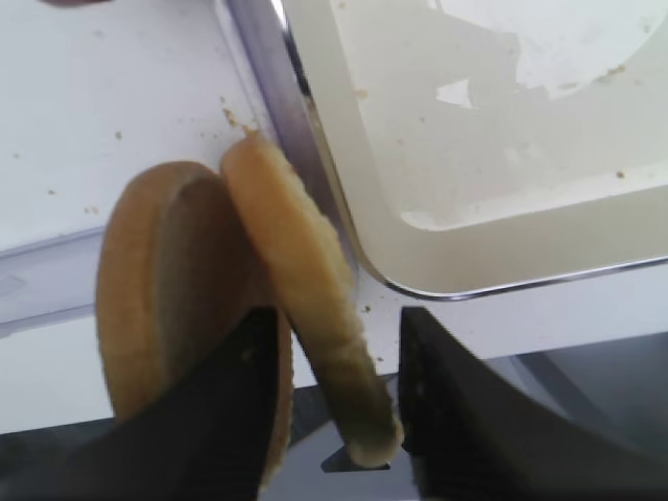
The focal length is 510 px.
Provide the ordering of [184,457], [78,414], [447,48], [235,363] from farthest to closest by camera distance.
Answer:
1. [78,414]
2. [447,48]
3. [235,363]
4. [184,457]

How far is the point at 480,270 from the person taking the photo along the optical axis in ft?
0.531

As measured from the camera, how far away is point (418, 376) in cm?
9.8

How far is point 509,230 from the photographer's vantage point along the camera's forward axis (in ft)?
0.553

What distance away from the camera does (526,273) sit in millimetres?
157

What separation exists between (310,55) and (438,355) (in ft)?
0.297

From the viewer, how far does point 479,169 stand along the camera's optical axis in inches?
6.39

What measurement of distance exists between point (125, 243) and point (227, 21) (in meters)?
0.074

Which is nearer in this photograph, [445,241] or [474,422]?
[474,422]

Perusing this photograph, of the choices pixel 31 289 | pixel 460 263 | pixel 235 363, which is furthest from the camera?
pixel 31 289

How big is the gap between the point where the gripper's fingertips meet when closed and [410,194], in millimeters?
66

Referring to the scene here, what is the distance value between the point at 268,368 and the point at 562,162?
0.365ft

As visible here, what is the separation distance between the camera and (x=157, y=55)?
0.150m

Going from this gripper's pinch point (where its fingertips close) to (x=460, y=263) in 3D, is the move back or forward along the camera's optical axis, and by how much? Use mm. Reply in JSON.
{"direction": "forward", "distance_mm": 44}

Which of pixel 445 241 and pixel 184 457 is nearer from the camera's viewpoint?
pixel 184 457

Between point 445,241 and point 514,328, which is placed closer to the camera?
point 445,241

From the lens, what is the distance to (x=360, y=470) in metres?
0.317

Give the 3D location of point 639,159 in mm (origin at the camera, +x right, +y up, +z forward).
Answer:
(93, 20, 158)

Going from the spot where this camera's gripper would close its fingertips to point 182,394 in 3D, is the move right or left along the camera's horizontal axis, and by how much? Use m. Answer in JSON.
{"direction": "left", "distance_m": 0.025}

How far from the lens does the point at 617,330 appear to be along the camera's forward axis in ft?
0.657

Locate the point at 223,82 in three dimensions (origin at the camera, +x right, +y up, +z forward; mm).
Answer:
(-33, 43, 153)

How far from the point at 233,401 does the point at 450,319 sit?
0.138 meters

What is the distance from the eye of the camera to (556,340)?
20.5 centimetres

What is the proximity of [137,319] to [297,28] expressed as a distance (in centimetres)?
8.7

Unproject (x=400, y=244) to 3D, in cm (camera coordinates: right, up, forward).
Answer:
(2.2, -0.6, 17.2)

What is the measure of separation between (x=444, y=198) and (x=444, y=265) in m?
0.022

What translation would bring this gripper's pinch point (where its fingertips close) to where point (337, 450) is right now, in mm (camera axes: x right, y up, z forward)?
(0, -110, 195)
